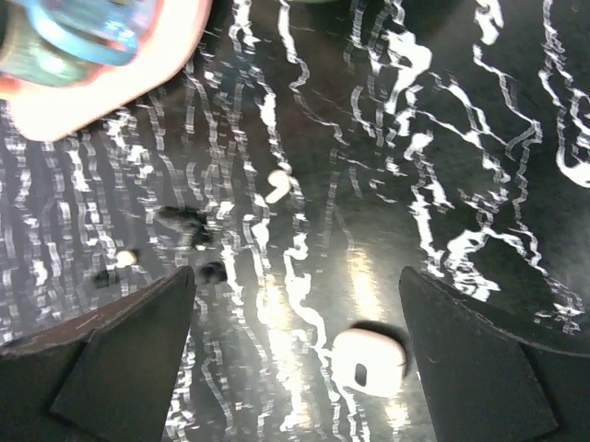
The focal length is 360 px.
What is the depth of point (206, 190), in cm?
36.7
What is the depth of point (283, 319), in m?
0.329
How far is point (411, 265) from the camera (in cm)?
26.6
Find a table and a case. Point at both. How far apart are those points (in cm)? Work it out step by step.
Table: pixel (517, 110), depth ≈ 22.5 cm
Case: pixel (369, 362), depth ≈ 26.2 cm
Gap across the image ≈ 19.2 cm
Depth gap = 26.2 - 22.5 = 3.7 cm
Total distance = √(gap across the image² + depth gap²) = √(19.2² + 3.7²) = 19.6 cm
